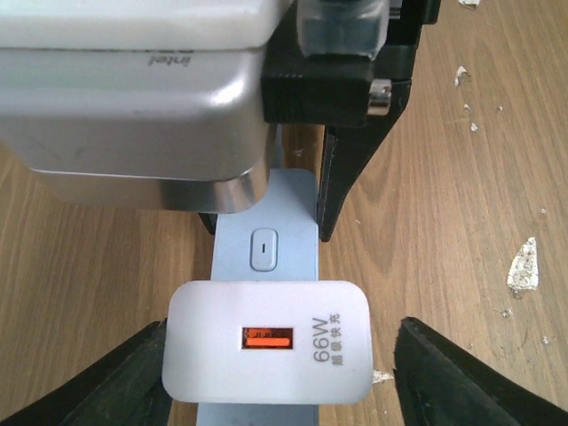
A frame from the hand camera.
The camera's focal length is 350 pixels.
From where this photo was taken, how far away is the spot at pixel (74,286)? In cm, please. A rough figure will do. Answer: 17
Estimate the camera's range to the spot at pixel (389,371). In cm, please. A rough figure will do. Answer: 15
distance the spot at pixel (389,371) and the spot at pixel (247,376)
In cm, please. A rough figure will do. Answer: 9
From where this photo was taken, how far away is the spot at pixel (236,333)? In cm, please. A rough figure will do. Answer: 8
What's the depth to the spot at pixel (295,216)? In cm, please. A rough figure will do. Answer: 15
Say how far the spot at pixel (300,209) is from the spot at pixel (236,333). In cm, please. A rough figure will do. Answer: 7
